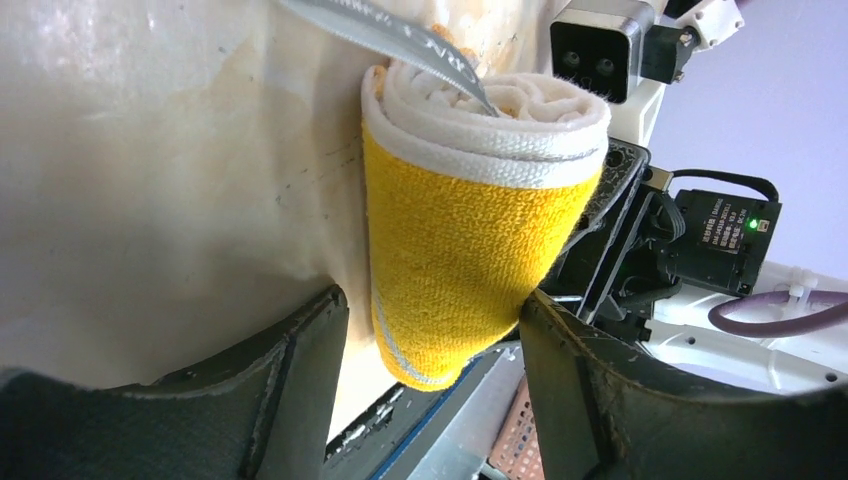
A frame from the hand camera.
**Question:** Do I correct left or right to get aligned with the yellow towel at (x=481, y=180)?
**Answer:** right

**Question:** Project the fingertip-to-grey label vector onto the approach axis: how long is it?
**Answer:** 0.022 metres

**Question:** how much left or right till im lined up with the grey label
**Answer:** 0.019 metres left

